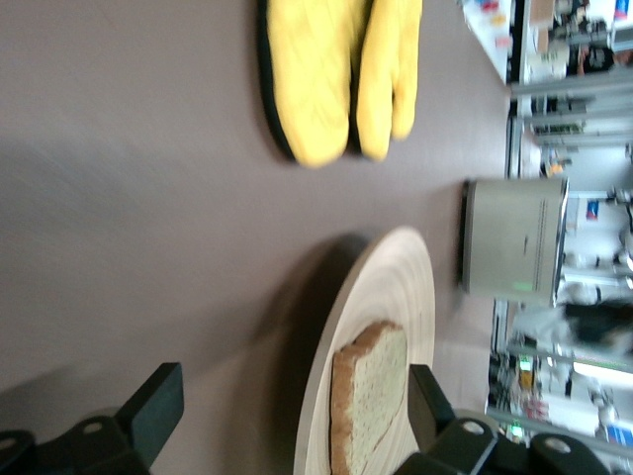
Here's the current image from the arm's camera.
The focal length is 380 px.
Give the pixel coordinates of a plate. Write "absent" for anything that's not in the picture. column 410, row 287
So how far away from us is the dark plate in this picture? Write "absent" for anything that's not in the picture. absent
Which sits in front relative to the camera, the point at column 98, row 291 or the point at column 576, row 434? The point at column 98, row 291
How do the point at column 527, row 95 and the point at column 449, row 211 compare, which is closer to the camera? The point at column 449, row 211
